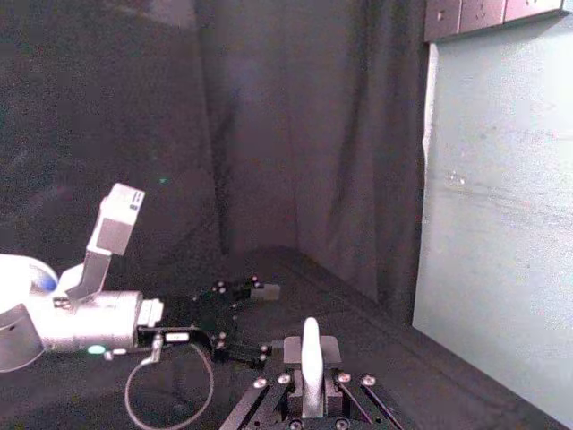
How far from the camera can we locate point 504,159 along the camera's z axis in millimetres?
686

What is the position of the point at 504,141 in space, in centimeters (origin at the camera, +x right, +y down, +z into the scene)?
(42.6, -14.6, 68.1)

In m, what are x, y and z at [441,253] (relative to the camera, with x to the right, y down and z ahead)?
(0.377, 0.090, 0.850)

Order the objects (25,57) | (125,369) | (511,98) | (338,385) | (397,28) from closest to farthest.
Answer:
(338,385), (125,369), (25,57), (511,98), (397,28)

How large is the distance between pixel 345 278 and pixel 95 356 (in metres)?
0.621

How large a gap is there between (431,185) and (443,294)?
26.7 cm

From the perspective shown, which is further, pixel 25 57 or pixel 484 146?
pixel 484 146

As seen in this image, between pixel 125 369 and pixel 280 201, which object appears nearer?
pixel 125 369

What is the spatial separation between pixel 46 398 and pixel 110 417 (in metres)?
0.097

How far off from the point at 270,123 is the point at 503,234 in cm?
54.3

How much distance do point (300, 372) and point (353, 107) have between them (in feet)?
2.495

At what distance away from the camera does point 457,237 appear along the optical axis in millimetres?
804

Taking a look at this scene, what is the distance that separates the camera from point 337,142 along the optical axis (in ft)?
2.751

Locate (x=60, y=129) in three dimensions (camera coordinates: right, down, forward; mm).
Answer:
(-425, -163, 659)

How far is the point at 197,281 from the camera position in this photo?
2.394ft

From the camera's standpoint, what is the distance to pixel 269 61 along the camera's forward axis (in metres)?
0.755

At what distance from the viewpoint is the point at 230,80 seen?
0.746m

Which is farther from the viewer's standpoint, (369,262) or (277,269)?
(369,262)

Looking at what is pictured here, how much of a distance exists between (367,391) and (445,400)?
351 mm

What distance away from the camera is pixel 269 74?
76.5 cm

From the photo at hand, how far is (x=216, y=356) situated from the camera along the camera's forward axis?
347 millimetres

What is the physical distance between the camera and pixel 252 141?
80.4 cm

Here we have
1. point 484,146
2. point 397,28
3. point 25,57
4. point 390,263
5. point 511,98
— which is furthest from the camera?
point 390,263
